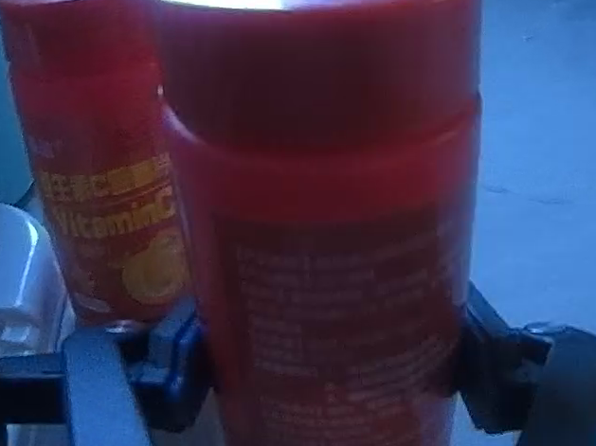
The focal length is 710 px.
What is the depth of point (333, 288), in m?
0.09
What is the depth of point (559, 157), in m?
0.29
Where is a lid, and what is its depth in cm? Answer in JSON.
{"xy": [296, 38], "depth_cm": 7.4}
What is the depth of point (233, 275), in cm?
8.9
